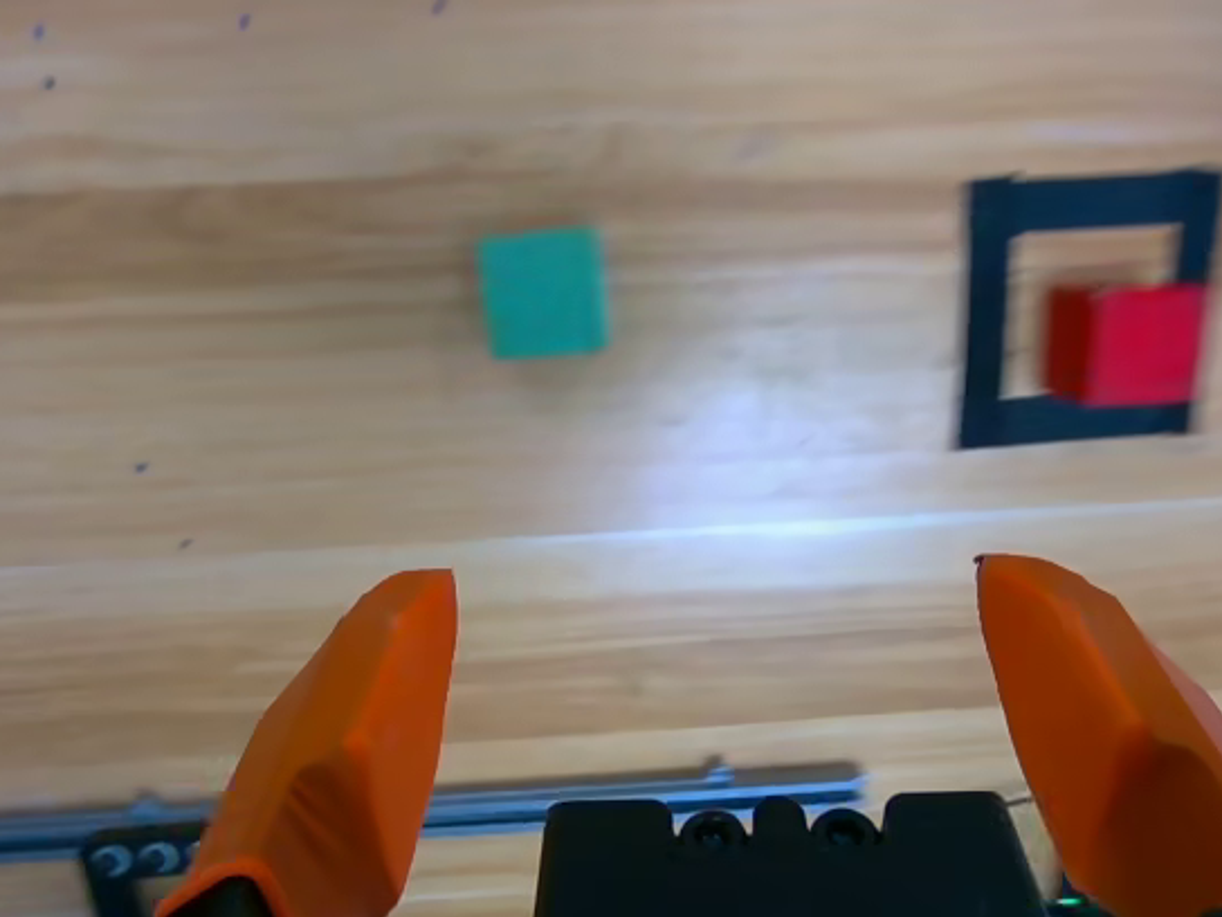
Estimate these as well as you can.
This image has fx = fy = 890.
- In the real world, how wide is the green cube? [centimetres] Return JSON.
- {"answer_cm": 4.3}
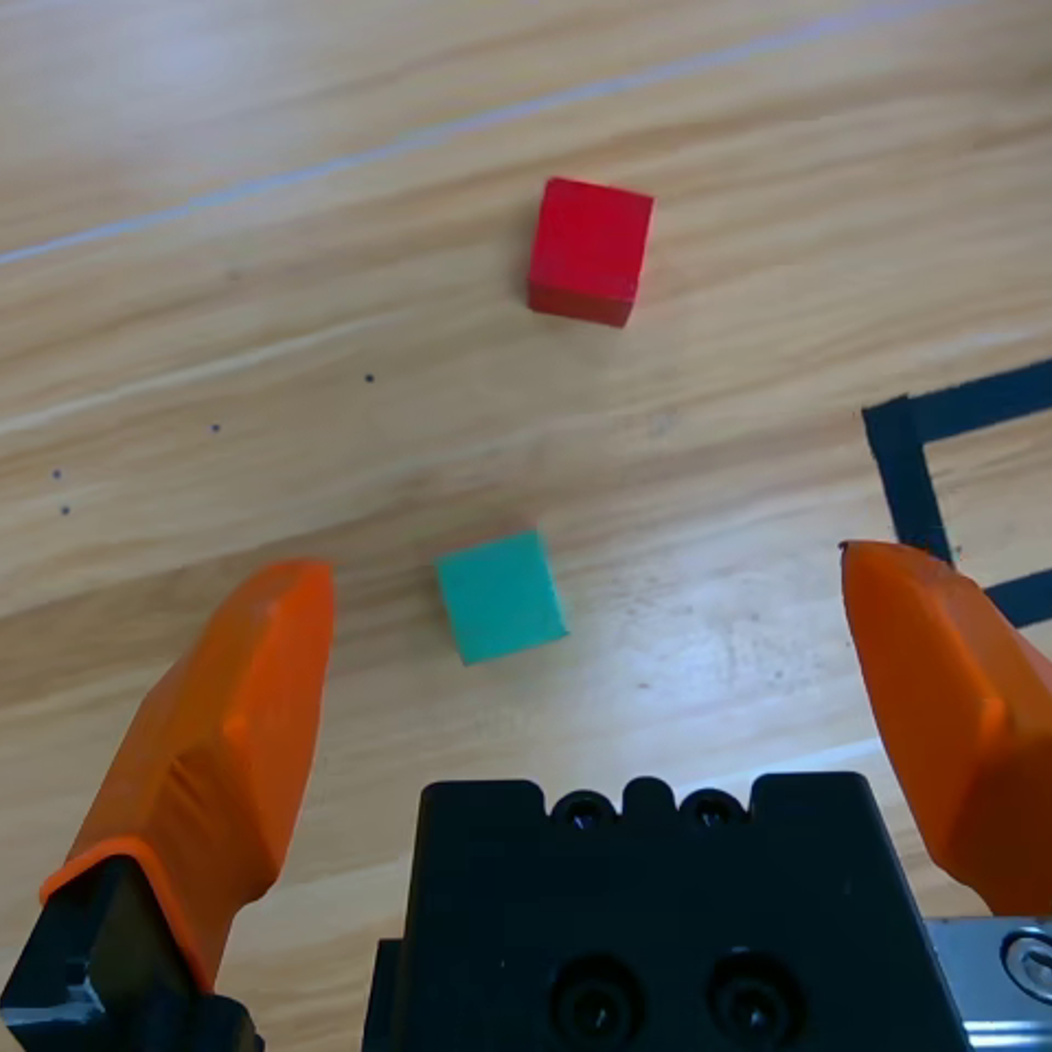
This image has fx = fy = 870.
- In the real world, how wide is the red cube at pixel (x=588, y=248)? [centimetres] Return JSON.
- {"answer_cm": 4.1}
